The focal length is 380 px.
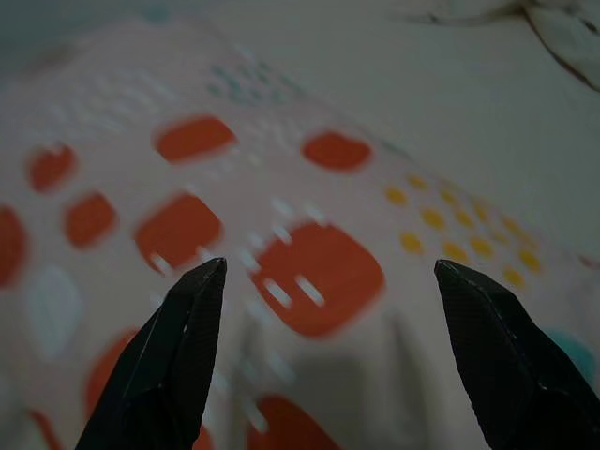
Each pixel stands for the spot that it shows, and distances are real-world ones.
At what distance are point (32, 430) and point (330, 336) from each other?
18.2 centimetres

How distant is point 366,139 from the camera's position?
1.018 feet

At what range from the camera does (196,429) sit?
0.080 m

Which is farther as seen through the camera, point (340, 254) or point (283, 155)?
point (283, 155)

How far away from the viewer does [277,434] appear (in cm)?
16.6

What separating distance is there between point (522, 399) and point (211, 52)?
45.1 centimetres

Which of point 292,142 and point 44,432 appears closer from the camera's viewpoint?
point 44,432

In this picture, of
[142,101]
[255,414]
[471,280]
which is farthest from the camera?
[142,101]

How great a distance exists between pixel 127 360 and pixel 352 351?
0.129m

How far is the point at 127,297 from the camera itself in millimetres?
221

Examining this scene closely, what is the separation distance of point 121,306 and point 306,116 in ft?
0.713

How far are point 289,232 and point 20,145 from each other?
0.915ft

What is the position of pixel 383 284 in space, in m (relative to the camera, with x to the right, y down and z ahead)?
(0.044, 0.035, 0.203)

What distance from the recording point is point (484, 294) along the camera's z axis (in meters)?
0.088

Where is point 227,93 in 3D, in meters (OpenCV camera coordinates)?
(-0.074, -0.125, 0.372)

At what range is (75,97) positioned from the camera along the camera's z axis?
1.219ft

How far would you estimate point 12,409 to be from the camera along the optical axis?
0.751 feet

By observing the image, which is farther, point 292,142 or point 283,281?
point 292,142

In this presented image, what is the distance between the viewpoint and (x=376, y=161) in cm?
28.1

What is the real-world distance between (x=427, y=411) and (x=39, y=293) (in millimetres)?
240

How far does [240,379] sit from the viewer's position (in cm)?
18.1

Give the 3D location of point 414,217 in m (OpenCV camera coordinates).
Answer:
(0.071, -0.002, 0.238)

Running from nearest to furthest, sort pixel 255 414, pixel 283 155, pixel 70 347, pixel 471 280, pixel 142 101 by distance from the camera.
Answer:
pixel 471 280 → pixel 255 414 → pixel 70 347 → pixel 283 155 → pixel 142 101
